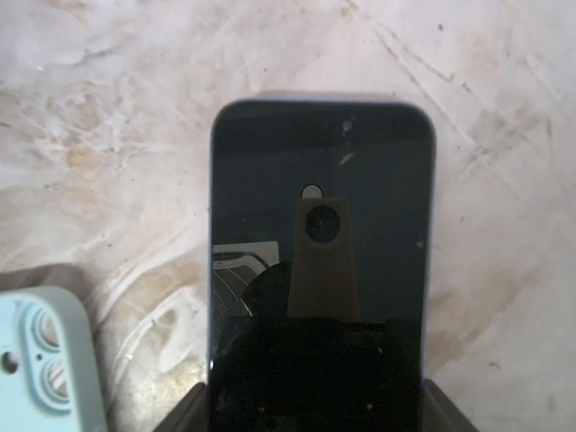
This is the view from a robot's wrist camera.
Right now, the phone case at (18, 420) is 4 in from the gripper tips.
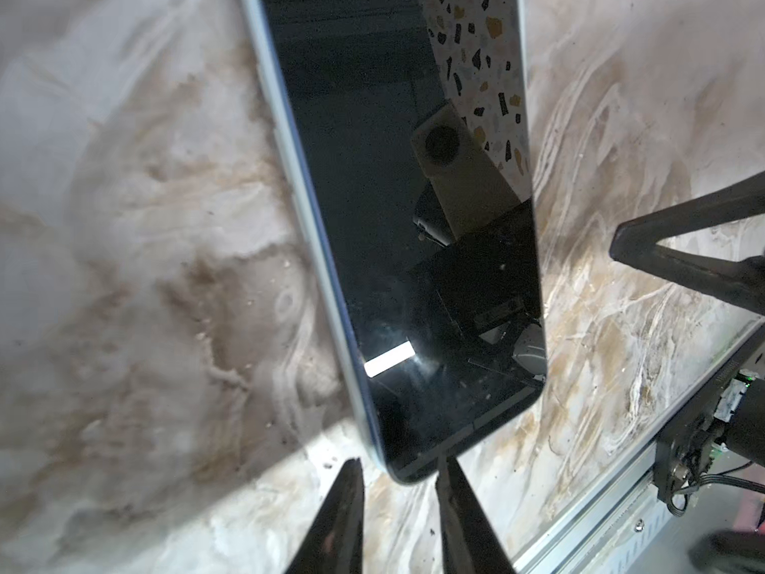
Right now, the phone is 4 in from the gripper tips.
